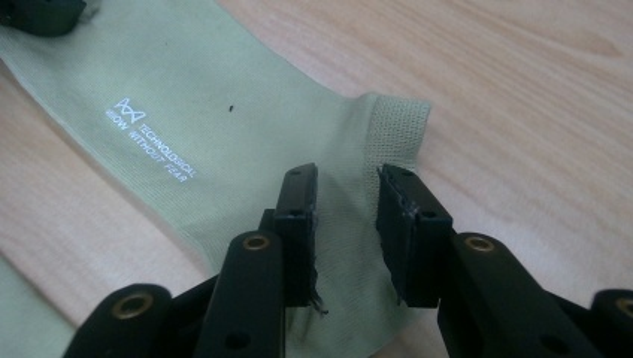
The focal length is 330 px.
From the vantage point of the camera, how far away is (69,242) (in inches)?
4.24

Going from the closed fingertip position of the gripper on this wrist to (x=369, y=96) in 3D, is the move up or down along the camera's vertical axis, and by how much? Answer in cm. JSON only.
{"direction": "up", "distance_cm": 3.3}

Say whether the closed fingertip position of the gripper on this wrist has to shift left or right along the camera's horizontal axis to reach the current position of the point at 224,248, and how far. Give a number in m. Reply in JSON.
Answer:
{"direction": "left", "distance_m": 0.035}

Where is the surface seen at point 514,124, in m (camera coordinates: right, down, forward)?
(0.079, -0.022, 0.128)

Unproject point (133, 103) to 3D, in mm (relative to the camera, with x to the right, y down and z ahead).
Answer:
(-68, -28, 121)

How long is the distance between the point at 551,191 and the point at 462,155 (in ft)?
0.12

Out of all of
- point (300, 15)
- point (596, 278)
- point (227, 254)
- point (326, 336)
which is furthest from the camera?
point (300, 15)

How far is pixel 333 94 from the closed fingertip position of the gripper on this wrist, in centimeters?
4.2

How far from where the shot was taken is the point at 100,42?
0.417 feet

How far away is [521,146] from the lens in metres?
0.12

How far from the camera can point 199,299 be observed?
0.07 m

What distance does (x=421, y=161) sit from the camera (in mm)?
121

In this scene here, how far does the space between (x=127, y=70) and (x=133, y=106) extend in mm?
16

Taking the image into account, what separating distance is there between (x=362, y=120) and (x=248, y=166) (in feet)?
0.13

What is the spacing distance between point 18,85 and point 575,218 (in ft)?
0.71

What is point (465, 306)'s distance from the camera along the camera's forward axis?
0.203ft

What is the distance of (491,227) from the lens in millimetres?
115

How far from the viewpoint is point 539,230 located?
116 mm

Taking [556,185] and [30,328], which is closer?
[30,328]

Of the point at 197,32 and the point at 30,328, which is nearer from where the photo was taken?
the point at 30,328

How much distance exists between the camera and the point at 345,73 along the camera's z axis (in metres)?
0.13

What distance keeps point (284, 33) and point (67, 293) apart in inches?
4.82

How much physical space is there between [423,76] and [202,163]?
0.307ft

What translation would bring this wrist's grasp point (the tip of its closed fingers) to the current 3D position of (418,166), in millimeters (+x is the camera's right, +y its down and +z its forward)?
(29, -11, 6)

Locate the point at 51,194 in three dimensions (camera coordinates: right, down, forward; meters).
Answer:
(-0.092, 0.006, 0.112)

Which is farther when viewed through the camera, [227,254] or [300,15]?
[300,15]

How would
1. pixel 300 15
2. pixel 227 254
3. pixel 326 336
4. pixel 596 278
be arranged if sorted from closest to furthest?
1. pixel 227 254
2. pixel 326 336
3. pixel 596 278
4. pixel 300 15
